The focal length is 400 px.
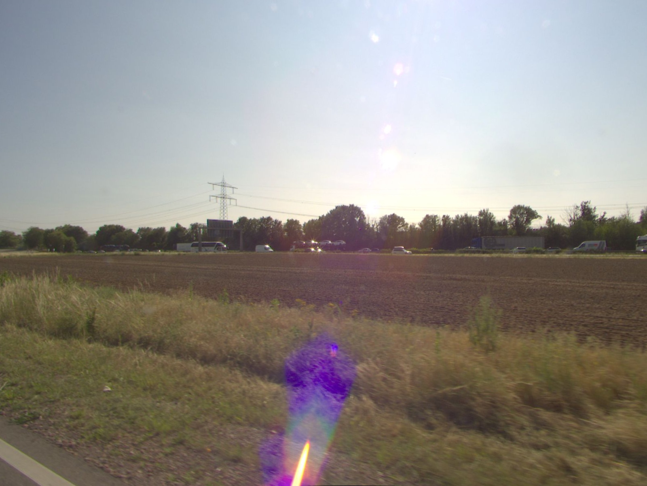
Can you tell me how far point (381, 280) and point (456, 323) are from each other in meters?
12.4

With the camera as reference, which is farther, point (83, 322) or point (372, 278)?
point (372, 278)

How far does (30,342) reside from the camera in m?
6.98

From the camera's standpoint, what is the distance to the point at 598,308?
37.6 ft

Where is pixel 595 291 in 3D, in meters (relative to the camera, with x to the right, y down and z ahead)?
(11.94, 2.04, 16.65)

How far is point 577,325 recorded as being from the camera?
29.7 ft

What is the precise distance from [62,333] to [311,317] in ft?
16.2

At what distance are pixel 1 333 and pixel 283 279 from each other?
1449 cm

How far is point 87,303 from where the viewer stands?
889cm

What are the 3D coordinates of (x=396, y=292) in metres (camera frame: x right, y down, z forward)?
(2.85, 1.86, 15.30)

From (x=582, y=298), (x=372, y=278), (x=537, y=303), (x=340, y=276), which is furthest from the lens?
(x=340, y=276)

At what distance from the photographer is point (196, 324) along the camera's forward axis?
704 cm

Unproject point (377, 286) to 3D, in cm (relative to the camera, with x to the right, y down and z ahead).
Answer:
(241, 190, 1763)

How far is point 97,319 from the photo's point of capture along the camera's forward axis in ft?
25.9

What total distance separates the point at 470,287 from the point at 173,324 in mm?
14101

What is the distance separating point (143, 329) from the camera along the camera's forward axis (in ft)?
24.1

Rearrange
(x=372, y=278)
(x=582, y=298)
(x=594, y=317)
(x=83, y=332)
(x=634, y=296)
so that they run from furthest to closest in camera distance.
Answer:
1. (x=372, y=278)
2. (x=634, y=296)
3. (x=582, y=298)
4. (x=594, y=317)
5. (x=83, y=332)

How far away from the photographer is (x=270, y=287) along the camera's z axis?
56.7 ft

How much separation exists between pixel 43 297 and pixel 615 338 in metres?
12.2

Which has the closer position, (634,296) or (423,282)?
(634,296)

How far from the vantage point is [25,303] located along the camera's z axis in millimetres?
10232

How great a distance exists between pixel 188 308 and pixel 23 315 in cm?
428

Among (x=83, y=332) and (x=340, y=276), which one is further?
(x=340, y=276)
